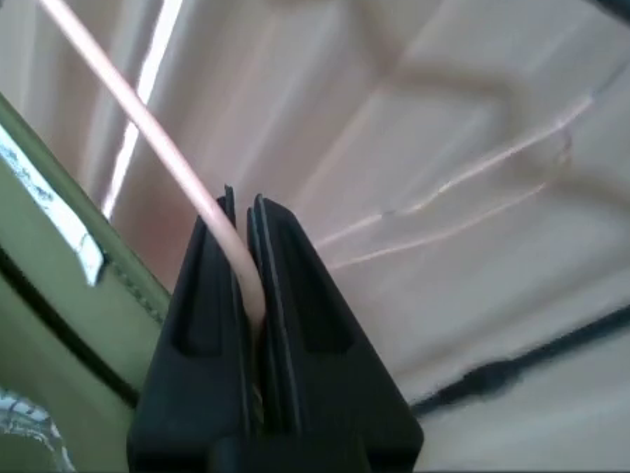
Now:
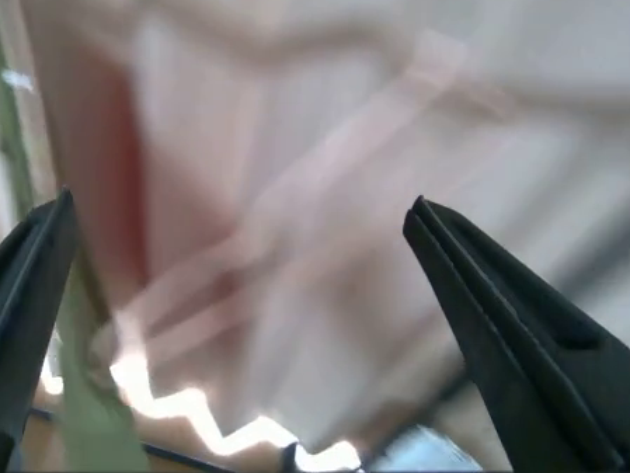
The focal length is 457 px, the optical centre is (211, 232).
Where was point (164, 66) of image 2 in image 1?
[308, 46]
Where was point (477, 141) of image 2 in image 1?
[537, 202]
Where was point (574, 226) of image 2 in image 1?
[587, 309]
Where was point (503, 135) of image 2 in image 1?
[560, 204]
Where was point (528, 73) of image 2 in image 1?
[602, 158]
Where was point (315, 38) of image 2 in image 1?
[441, 67]
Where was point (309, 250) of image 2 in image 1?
[351, 250]
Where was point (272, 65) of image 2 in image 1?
[397, 77]
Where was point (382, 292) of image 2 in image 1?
[397, 311]
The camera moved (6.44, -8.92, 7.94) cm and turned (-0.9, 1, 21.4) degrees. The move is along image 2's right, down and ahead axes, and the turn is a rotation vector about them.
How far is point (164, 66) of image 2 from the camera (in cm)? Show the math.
In image 1: (308, 46)
Lens distortion: small
With the camera's turn undone = (308, 46) rotated by (0.9, -1, -21.4) degrees = (224, 17)
Parallax in x = 224 - 164 = 60 px
Pixels from centre = 224 - 211 = 13 px
Depth = (focal length * move right - pixels from centre * move ahead) / parallax = (457 * 6.44 - 13 * 7.94) / 60 = (2943.08 - 103.22) / 60 = 2839.86 / 60 = 47.3 cm
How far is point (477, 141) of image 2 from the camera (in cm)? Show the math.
In image 1: (537, 202)
Lens distortion: small
With the camera's turn undone = (537, 202) rotated by (0.9, -1, -21.4) degrees = (492, 81)
Parallax in y = 81 - 141 = -60 px
Pixels from centre = 81 - 232 = -151 px
Depth = (focal length * move down - pixels from centre * move ahead) / parallax = (457 * (-8.92) - (-151) * 7.94) / (-60) = (-4076.44 - (-1198.94)) / (-60) = -2877.5 / (-60) = 48.0 cm
